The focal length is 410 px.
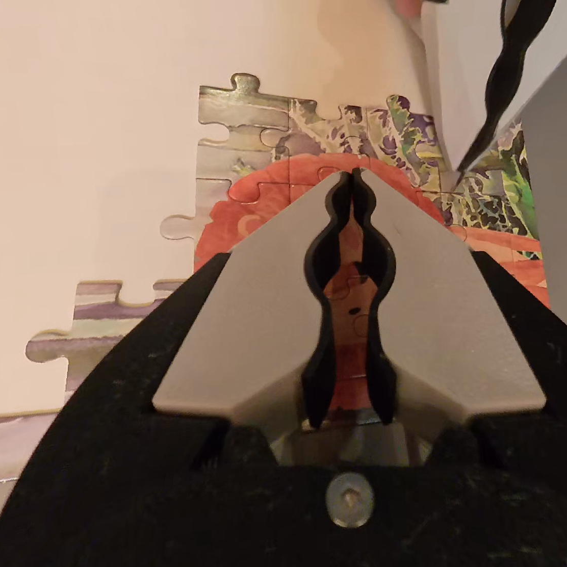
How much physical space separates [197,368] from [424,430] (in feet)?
0.13

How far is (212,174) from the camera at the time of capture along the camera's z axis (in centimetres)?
14.2

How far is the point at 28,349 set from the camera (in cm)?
13.1

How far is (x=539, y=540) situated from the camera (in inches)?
1.87

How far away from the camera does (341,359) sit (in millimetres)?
144

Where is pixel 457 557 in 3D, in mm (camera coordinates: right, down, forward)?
(20, 30, 48)

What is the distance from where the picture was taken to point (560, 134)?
0.17 metres

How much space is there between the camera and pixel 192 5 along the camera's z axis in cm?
14.4

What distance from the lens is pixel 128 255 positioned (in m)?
0.14

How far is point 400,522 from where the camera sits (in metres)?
0.05

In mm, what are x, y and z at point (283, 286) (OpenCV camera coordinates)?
(1, 0, 90)

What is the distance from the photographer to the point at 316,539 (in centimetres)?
5.2

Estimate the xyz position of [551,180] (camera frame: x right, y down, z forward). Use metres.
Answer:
(0.125, -0.048, 0.167)
